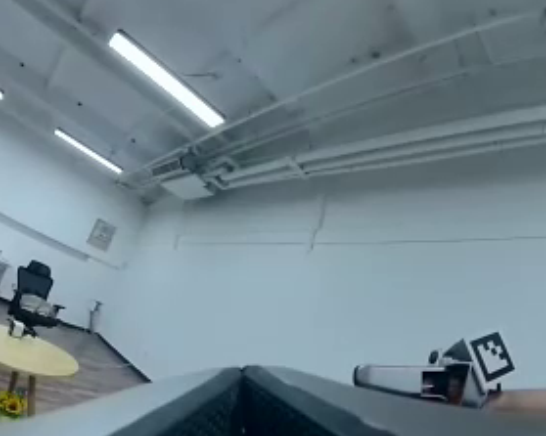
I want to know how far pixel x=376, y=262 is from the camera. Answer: Roughly 259 cm from the viewpoint.
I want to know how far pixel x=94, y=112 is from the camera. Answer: Roughly 424 cm from the viewpoint.
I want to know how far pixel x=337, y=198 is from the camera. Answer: Roughly 321 cm from the viewpoint.
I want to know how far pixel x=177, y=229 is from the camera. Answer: Roughly 509 cm from the viewpoint.
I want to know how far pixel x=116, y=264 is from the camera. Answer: Roughly 585 cm from the viewpoint.
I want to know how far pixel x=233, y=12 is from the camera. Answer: Roughly 255 cm from the viewpoint.
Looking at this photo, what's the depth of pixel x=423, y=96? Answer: Roughly 296 cm.
